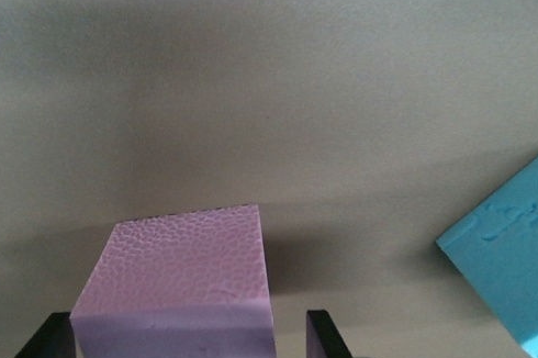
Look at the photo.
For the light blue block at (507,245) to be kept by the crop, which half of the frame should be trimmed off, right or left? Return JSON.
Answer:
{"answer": "left"}
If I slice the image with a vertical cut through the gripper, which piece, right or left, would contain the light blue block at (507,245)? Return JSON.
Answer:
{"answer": "right"}
